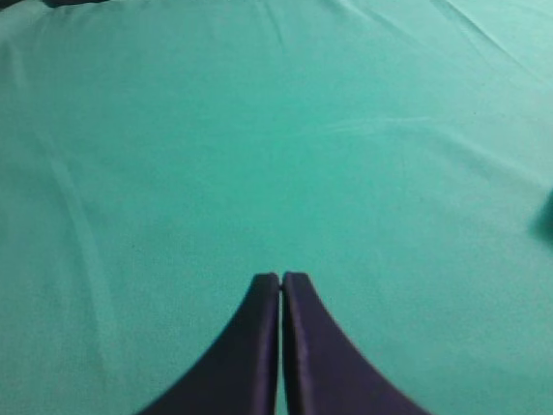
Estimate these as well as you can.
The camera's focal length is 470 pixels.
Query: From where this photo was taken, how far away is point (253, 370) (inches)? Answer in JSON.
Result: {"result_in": 3.0}
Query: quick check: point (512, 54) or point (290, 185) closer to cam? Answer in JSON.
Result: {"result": "point (290, 185)"}
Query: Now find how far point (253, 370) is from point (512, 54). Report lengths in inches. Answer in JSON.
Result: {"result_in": 19.1}
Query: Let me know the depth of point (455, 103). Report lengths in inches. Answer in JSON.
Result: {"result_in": 15.9}
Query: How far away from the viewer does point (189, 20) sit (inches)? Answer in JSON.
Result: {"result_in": 20.8}
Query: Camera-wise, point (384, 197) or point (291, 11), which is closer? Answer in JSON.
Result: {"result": "point (384, 197)"}
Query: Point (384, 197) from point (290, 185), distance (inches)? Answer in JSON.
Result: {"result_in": 2.6}
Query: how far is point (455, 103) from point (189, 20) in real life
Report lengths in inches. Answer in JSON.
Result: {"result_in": 12.0}
